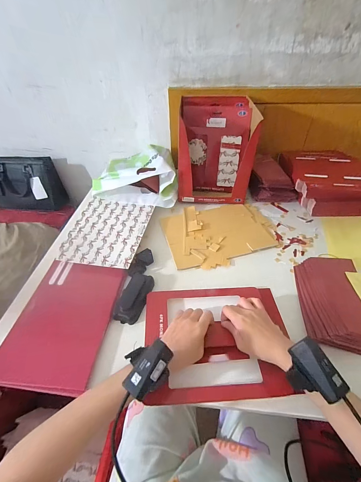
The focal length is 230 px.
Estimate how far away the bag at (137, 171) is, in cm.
74.3
